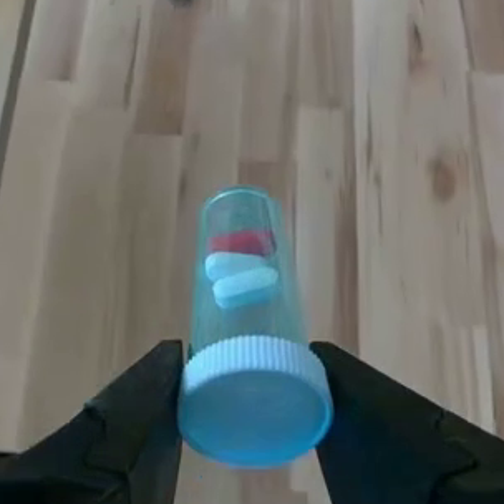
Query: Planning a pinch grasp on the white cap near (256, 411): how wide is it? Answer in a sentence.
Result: From the image, the width of the white cap near (256, 411) is estimated at 2.4 cm.
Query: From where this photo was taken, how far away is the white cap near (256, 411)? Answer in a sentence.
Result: Seen from the camera, the white cap near (256, 411) lies at a depth of 8.7 cm.
